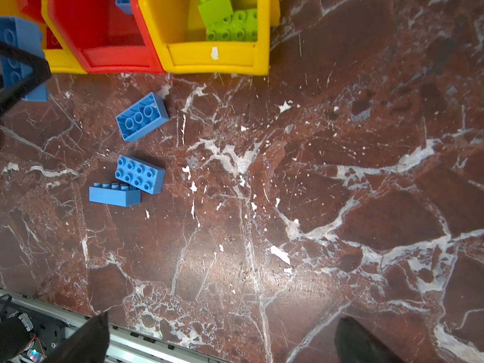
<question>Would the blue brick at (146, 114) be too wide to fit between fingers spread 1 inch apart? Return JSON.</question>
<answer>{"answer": true}</answer>
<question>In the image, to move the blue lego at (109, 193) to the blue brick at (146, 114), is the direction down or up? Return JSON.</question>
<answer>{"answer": "up"}</answer>
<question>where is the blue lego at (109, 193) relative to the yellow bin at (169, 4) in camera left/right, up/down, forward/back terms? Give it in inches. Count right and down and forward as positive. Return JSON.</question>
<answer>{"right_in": -3.8, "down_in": 7.3, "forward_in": 2.8}</answer>
